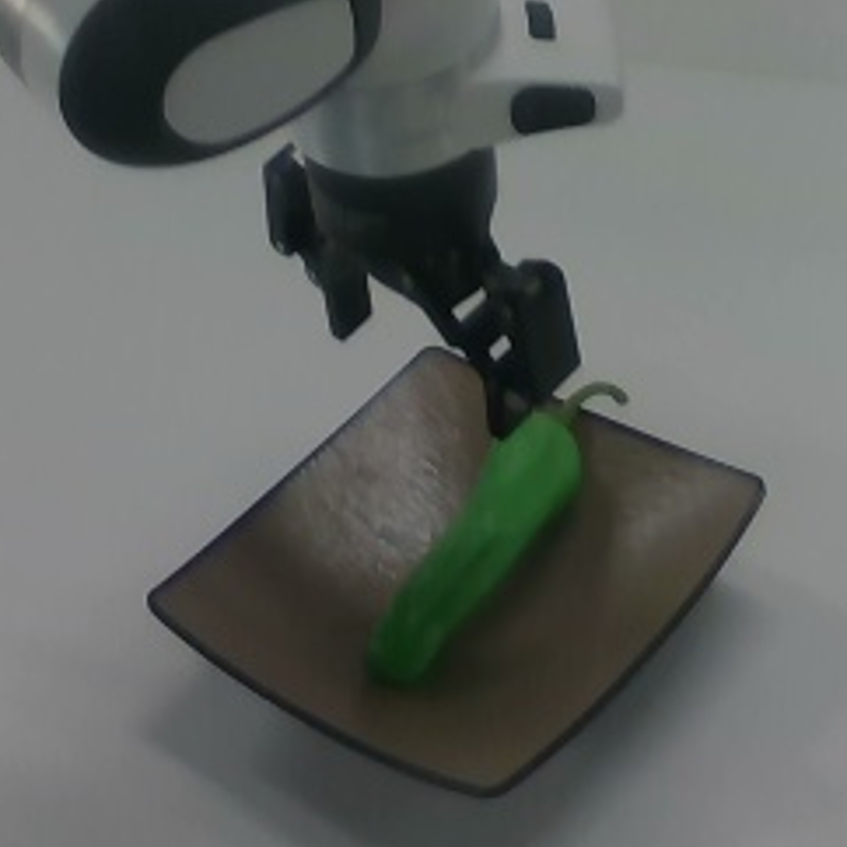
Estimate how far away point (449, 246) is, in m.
0.820
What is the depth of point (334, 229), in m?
0.819
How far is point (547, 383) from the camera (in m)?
0.852
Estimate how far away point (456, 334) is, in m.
0.852
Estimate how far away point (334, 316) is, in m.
0.930
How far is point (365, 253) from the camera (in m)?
0.818
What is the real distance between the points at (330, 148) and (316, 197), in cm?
4.9
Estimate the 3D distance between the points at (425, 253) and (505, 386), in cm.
7.8
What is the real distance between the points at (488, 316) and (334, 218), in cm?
8.6
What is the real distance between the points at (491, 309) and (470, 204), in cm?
6.8
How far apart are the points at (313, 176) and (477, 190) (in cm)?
6.3
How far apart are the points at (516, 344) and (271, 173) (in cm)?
13.1
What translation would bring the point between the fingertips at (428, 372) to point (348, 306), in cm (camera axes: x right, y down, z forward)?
-3.6, -2.8, 0.8
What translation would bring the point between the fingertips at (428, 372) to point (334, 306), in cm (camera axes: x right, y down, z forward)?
-4.1, -2.9, -0.1
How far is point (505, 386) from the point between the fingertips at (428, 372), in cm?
7.3
